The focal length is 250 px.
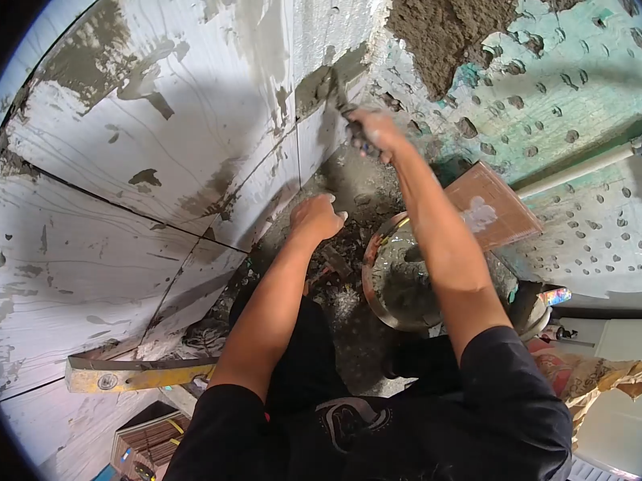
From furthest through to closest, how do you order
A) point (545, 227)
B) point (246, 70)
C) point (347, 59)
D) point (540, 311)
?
point (540, 311)
point (545, 227)
point (347, 59)
point (246, 70)

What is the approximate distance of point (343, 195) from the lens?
2.549 feet

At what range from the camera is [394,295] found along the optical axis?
0.705 meters

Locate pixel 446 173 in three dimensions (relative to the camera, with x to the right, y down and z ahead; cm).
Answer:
(35.8, -19.4, 62.8)

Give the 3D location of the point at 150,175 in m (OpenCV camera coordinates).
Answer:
(-0.164, -0.061, 0.189)

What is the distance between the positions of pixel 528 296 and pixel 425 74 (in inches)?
33.73

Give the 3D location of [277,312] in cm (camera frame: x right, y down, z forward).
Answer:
(-6.1, 10.0, 33.1)

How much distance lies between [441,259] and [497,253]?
2.190ft

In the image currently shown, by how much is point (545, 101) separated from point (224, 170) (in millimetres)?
529

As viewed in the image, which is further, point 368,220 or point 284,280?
point 368,220

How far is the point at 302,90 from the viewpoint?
376mm

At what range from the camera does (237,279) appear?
28.57 inches

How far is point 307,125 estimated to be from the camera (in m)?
0.458

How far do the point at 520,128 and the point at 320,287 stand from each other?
656 millimetres

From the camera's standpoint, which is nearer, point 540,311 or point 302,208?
point 302,208

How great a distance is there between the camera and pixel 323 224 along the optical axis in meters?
0.390

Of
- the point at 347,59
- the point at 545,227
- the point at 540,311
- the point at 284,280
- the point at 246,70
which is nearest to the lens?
the point at 246,70

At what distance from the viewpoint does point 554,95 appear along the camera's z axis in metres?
0.208

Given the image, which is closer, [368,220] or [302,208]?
[302,208]

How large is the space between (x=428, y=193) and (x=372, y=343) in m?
0.554

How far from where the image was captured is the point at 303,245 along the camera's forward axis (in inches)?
14.49

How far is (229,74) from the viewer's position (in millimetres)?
187

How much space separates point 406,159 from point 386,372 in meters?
0.657
